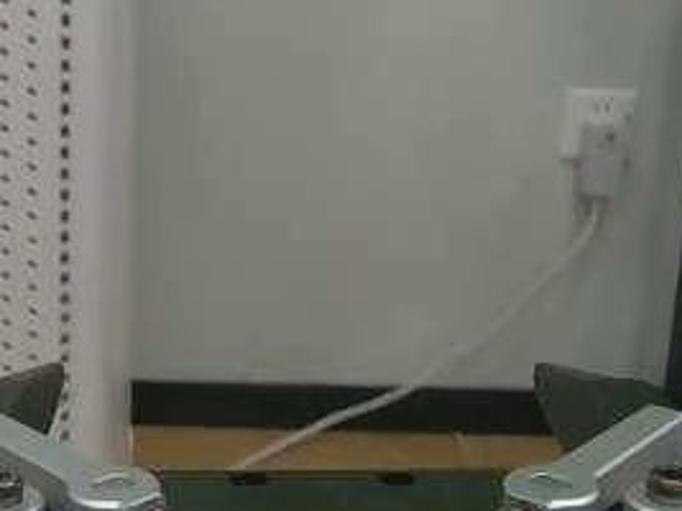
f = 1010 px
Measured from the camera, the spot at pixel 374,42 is 114 cm away.
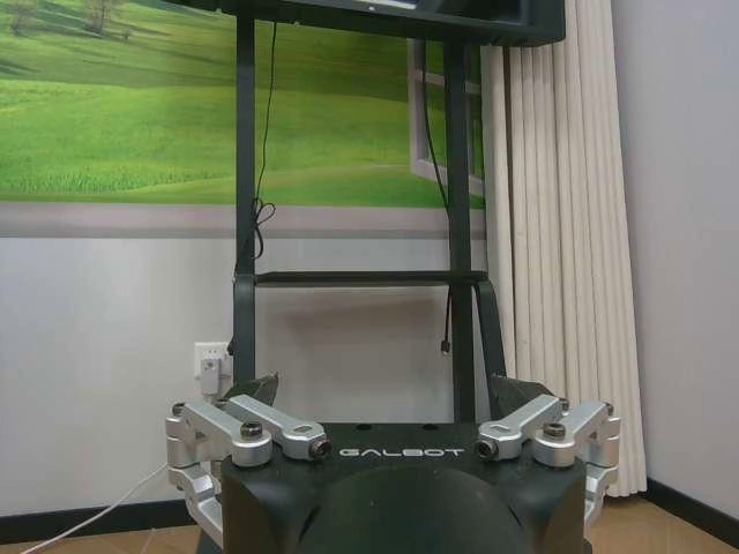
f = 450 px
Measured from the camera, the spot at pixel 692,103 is 103 cm away.
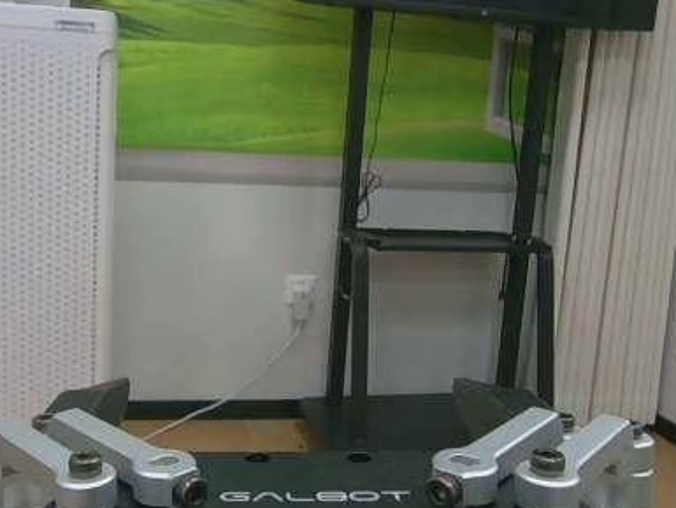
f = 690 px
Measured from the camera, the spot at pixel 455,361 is 217 cm away.
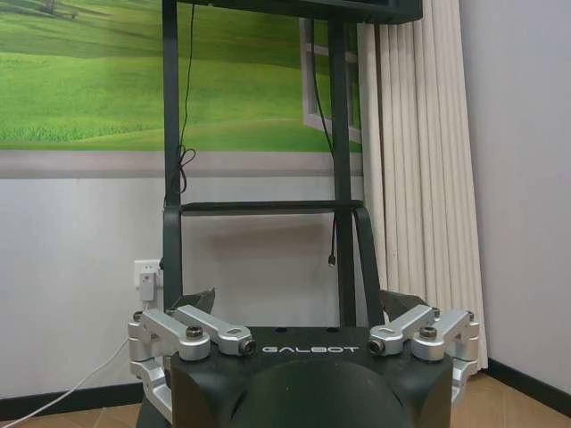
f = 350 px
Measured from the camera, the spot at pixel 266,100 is 117 cm away.
